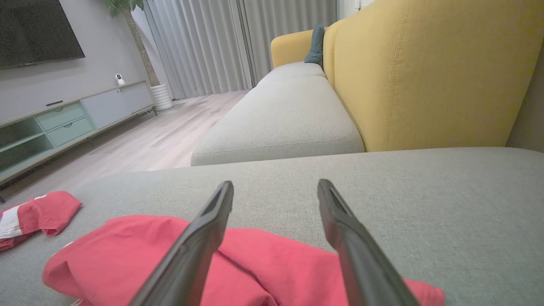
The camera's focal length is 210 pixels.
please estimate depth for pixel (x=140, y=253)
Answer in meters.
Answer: 0.226m
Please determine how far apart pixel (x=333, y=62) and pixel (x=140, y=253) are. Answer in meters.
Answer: 1.577m
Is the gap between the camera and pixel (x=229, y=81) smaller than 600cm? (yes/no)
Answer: yes
